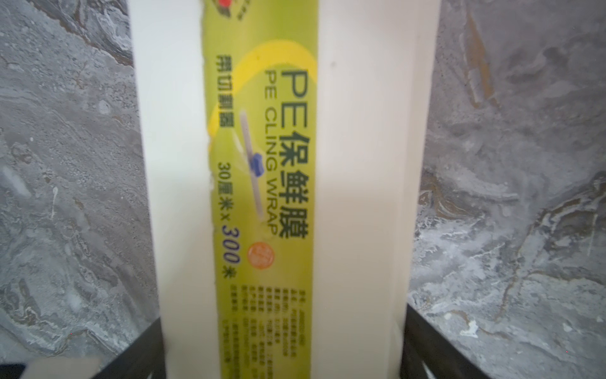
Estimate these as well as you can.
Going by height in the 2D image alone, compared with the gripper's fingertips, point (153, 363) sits lower.
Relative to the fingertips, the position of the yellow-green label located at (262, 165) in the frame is higher.
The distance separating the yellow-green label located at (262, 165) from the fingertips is 68 mm.
